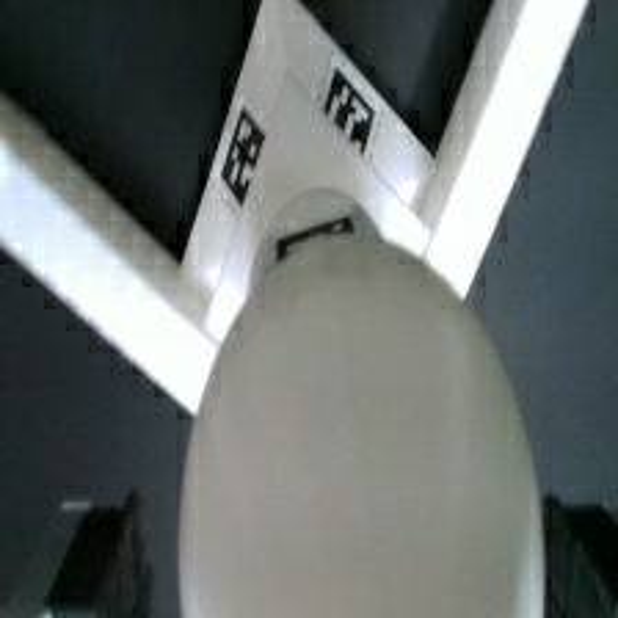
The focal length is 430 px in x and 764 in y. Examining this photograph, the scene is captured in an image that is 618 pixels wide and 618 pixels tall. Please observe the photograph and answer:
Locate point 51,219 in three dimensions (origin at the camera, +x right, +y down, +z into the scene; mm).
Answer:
(-100, -18, 167)

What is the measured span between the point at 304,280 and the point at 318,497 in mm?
21

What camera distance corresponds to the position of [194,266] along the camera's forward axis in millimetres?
196

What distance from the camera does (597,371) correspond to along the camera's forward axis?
22.9 centimetres

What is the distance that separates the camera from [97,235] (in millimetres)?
171

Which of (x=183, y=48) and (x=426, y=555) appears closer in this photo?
(x=426, y=555)

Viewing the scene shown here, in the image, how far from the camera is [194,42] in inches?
7.41

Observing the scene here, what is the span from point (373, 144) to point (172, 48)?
90 mm

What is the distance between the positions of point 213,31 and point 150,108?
34 millimetres

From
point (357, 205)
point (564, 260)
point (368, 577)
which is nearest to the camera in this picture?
point (368, 577)

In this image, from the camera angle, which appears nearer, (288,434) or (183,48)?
(288,434)

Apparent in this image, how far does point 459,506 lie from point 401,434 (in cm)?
1.1

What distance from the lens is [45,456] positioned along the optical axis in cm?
21.7

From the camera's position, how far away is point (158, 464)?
0.222 m

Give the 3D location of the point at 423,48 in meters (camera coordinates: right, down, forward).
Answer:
(0.049, -0.064, 0.195)

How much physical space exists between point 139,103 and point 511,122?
15.6 cm

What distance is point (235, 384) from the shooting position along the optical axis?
72 millimetres

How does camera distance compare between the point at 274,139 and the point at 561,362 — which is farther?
the point at 561,362

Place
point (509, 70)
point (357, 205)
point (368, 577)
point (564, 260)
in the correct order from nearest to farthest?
point (368, 577), point (357, 205), point (509, 70), point (564, 260)

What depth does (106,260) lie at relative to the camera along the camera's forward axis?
17.1cm

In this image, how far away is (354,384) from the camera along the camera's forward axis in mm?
69

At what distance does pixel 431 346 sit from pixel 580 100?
0.583 feet

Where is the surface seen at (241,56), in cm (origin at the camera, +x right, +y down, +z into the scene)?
(-3.1, -6.1, 19.0)
